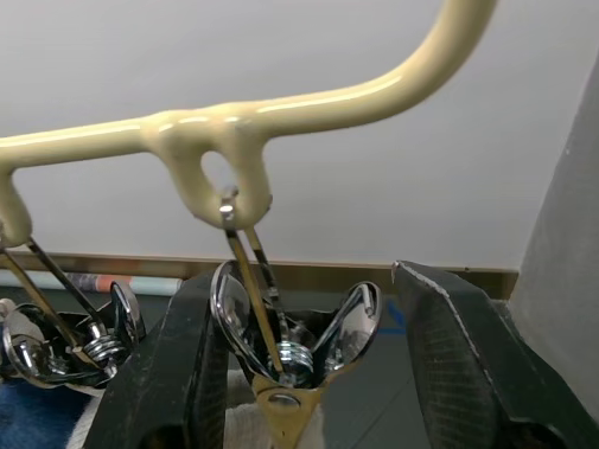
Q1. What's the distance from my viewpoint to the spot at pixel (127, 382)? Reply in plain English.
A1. Roughly 6.6 centimeters.

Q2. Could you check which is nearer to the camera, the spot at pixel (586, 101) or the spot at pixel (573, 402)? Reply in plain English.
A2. That would be the spot at pixel (573, 402).

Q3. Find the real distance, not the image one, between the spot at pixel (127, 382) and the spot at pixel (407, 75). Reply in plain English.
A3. Around 6.3 centimeters, point to point.

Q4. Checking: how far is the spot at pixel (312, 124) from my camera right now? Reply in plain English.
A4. Close to 7.9 centimeters.

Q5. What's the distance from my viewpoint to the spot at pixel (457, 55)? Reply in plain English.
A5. About 7.1 centimeters.

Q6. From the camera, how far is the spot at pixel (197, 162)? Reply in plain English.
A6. 8.6 centimeters or so.

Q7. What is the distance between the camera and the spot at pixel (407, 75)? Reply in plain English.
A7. Roughly 7.4 centimeters.

